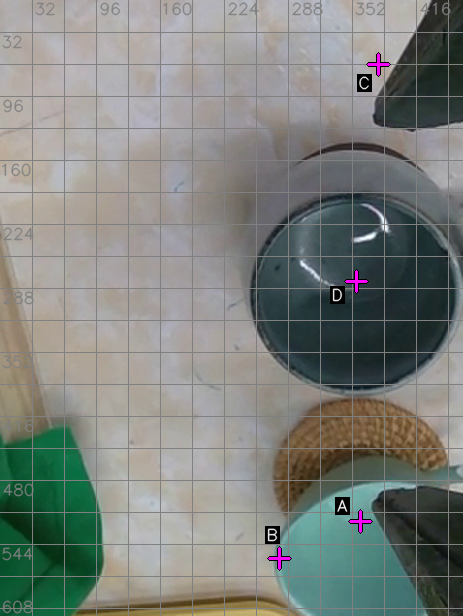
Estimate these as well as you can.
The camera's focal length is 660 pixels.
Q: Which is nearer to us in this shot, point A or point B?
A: point B
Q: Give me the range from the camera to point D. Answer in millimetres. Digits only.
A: 320
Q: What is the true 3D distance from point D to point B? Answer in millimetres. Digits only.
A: 139
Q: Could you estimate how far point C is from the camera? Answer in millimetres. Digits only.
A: 297
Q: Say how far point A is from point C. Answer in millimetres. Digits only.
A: 244
